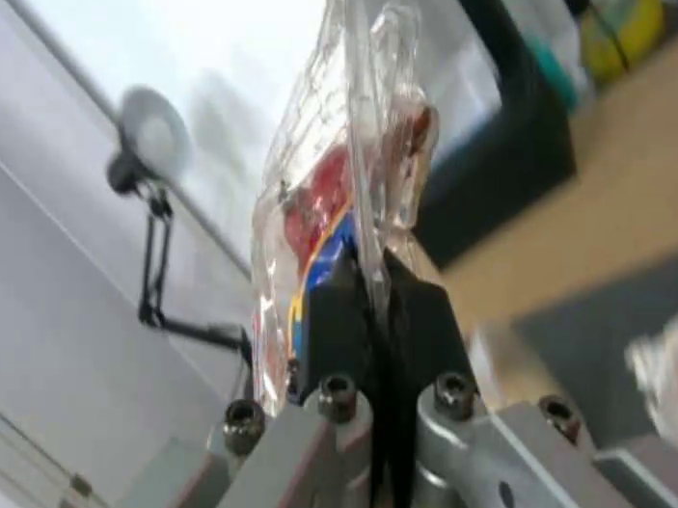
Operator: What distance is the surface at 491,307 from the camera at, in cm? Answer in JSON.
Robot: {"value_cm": 55.2}
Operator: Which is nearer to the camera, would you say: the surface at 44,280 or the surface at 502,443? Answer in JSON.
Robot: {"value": "surface at 502,443"}
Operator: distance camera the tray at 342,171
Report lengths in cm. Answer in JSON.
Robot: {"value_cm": 13.9}
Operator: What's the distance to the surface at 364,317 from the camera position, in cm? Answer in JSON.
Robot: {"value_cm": 11.3}
